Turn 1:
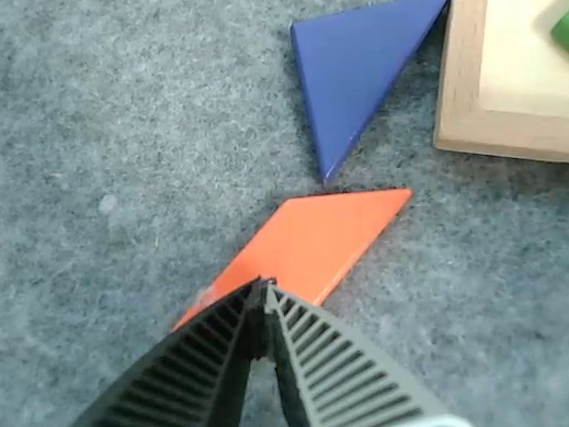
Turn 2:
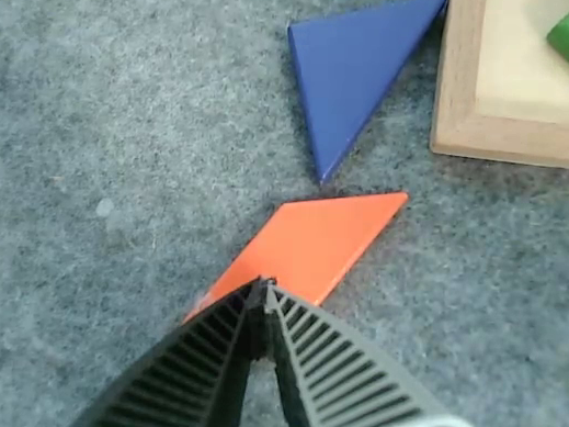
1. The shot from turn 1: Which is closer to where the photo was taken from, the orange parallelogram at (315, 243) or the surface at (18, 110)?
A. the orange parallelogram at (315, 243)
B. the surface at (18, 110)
A.
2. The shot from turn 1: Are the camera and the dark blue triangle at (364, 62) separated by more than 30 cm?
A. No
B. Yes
A.
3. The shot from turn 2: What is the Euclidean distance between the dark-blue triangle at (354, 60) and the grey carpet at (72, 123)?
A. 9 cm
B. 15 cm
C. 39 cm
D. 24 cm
A.
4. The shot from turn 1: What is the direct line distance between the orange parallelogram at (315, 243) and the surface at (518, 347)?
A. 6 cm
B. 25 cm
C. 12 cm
A.
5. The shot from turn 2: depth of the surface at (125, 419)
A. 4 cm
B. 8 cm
B.
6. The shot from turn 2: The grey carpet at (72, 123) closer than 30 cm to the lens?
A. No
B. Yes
B.
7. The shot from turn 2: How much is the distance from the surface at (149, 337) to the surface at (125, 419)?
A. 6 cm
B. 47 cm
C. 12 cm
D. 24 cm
A.
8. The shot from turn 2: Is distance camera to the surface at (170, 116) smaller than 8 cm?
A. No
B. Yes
A.
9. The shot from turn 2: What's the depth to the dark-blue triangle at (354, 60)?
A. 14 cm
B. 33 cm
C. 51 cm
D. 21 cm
A.
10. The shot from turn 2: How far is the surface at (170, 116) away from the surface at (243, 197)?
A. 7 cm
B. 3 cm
B.
